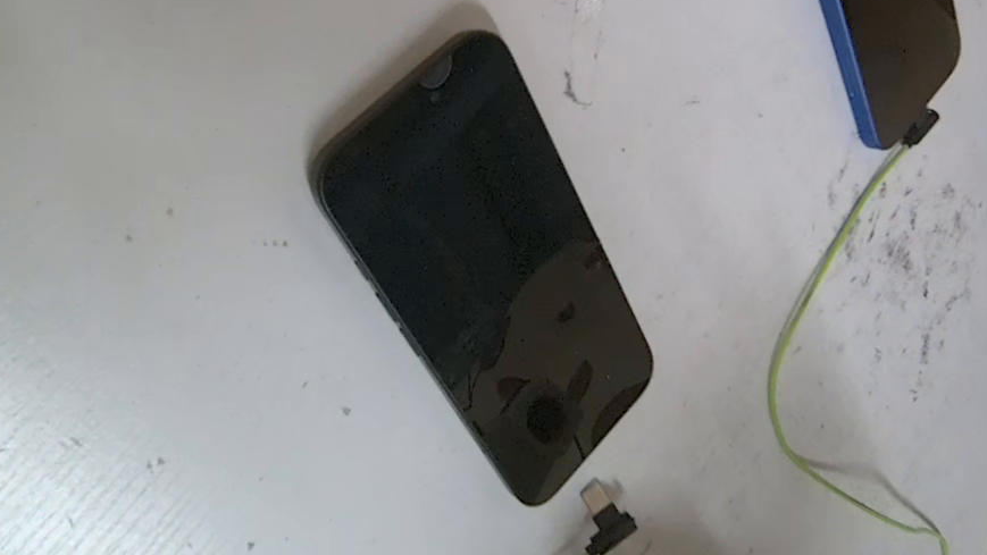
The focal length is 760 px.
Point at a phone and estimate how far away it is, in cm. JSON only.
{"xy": [445, 193], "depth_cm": 22.4}
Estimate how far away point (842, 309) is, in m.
0.348
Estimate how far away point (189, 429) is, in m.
0.204
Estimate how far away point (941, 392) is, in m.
0.407
